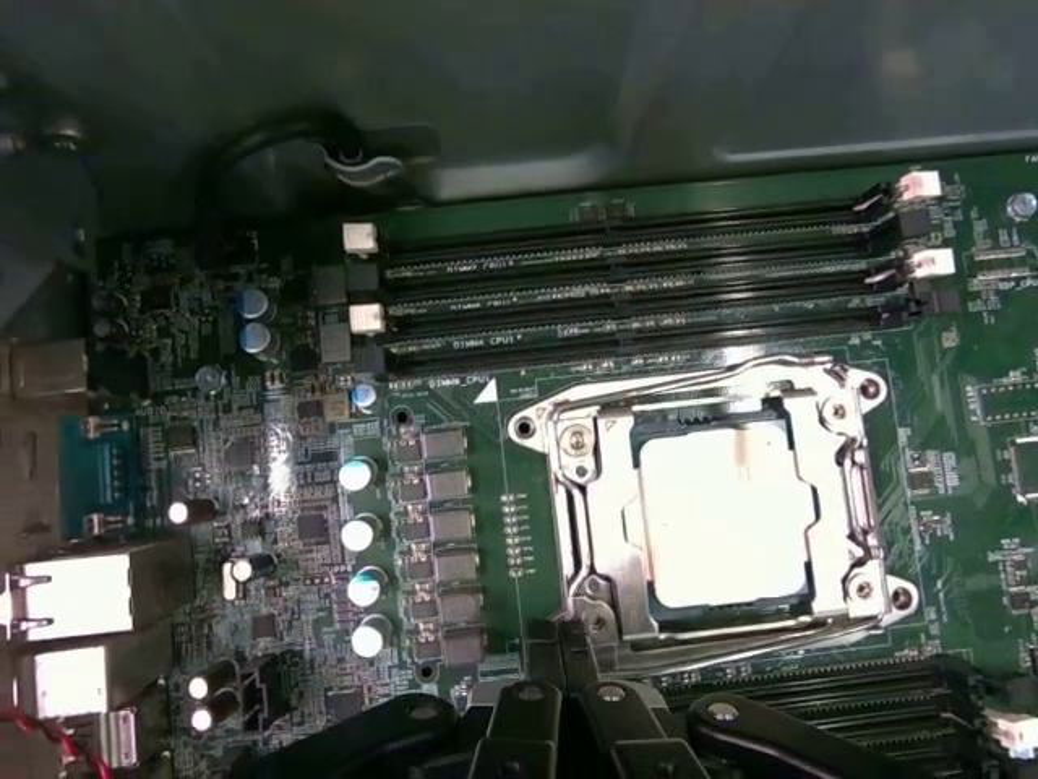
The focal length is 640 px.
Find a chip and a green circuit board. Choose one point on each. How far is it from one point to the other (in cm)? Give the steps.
Chip: at (445, 445), depth ≈ 16.3 cm
Green circuit board: at (261, 445), depth ≈ 16.9 cm
Difference in the image plane ≈ 4.9 cm
Depth difference = 16.9 - 16.3 = 0.6 cm
Total distance = √(difference in the image plane² + depth difference²) = √(4.9² + 0.6²) = 4.9 cm
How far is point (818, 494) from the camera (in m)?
0.164
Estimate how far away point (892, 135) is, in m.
0.168
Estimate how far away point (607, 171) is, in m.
0.173
